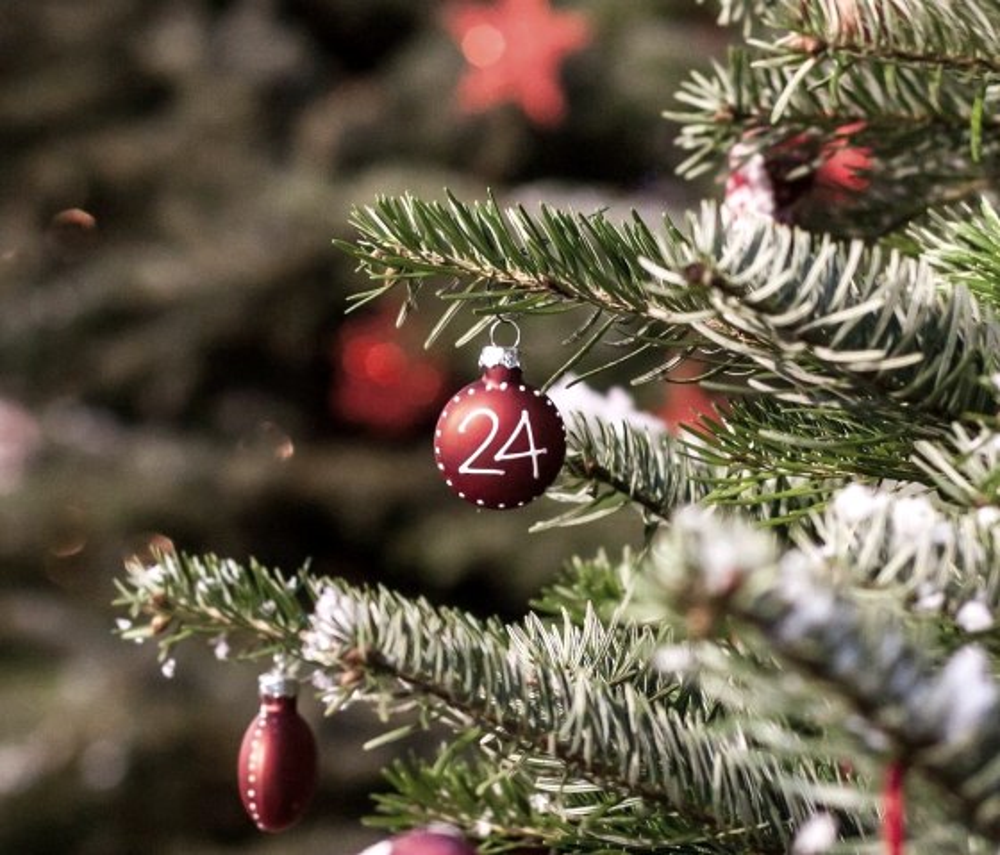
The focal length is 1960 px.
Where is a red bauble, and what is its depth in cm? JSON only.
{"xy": [277, 759], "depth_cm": 73.7}
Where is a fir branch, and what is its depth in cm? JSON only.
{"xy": [563, 707], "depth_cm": 62.8}
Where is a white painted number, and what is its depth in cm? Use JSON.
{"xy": [504, 447], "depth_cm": 67.2}
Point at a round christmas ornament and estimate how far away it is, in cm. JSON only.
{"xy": [499, 436], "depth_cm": 67.5}
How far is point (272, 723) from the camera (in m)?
0.74
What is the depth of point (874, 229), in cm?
83.9
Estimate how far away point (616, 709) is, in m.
0.63
